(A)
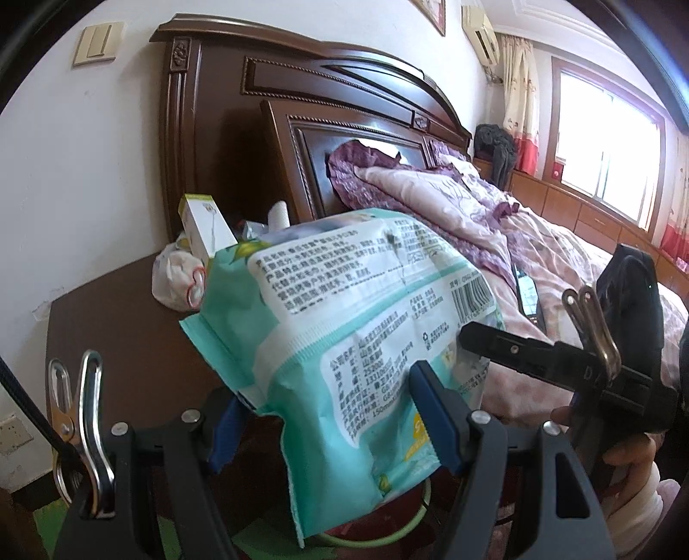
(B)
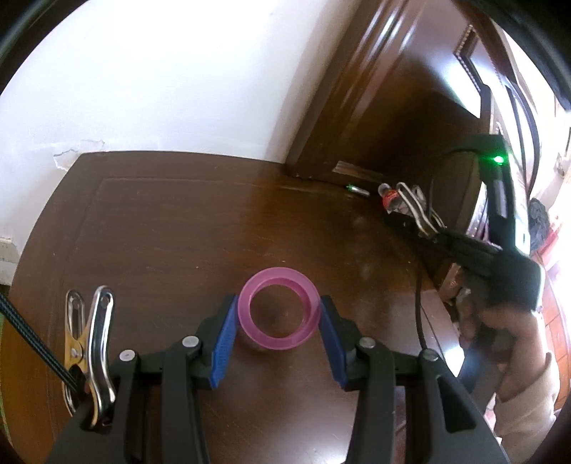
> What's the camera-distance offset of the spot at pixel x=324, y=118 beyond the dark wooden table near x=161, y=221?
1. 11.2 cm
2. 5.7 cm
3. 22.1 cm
2
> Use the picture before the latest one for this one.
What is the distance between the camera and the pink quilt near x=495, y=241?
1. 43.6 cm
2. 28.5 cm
1
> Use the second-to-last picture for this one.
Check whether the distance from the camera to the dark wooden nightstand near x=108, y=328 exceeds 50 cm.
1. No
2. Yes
1
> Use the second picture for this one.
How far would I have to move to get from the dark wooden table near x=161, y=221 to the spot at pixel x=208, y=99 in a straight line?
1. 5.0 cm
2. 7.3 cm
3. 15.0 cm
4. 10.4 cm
3
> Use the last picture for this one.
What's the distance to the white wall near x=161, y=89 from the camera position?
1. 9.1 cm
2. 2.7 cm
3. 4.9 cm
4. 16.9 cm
4
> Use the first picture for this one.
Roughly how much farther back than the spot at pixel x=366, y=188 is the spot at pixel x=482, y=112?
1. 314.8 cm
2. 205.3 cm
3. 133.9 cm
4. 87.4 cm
3
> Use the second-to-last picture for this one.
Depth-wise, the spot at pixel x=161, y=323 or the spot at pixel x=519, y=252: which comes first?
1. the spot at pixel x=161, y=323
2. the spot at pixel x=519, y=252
1
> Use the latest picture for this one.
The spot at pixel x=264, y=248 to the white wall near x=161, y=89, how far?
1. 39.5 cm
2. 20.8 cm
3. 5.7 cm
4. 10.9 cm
2
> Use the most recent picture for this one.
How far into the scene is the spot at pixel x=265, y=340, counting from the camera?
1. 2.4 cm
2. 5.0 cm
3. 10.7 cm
3
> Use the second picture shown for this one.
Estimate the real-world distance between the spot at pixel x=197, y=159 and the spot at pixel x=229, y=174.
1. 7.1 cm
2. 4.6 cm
2
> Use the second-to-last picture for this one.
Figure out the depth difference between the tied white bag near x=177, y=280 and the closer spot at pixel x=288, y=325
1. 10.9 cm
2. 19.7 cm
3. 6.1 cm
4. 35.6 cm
2
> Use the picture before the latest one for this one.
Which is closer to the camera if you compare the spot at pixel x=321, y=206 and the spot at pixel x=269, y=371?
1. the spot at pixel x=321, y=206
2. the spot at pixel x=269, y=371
2
